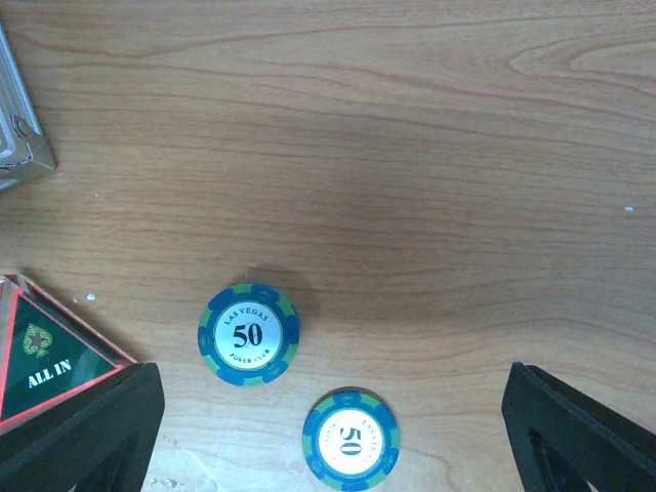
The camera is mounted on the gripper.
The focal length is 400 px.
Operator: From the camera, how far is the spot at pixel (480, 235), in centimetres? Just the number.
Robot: 17.0
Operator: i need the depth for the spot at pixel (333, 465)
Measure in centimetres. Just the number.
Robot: 16.1
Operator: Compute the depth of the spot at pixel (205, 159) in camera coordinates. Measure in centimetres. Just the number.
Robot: 17.5
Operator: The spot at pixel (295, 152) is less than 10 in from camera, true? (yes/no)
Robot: yes
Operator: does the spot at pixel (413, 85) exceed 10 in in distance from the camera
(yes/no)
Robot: no
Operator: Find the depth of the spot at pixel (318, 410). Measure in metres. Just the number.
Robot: 0.163
